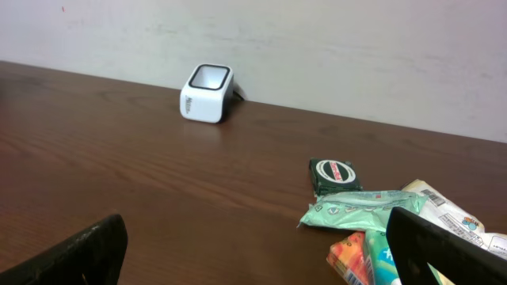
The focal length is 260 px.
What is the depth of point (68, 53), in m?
0.69
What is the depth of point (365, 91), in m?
0.55
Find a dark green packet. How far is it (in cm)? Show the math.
Position in the image: (333, 176)
Edges: (311, 177), (354, 171)
Size in pixels = sqrt((354 - 311)^2 + (177 - 171)^2) = 43 px
True size ≈ 6.2 cm
Distance from the camera = focal length * true size / size in pixels = 260 * 6.2 / 43 = 37.5 cm
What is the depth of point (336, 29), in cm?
51.0
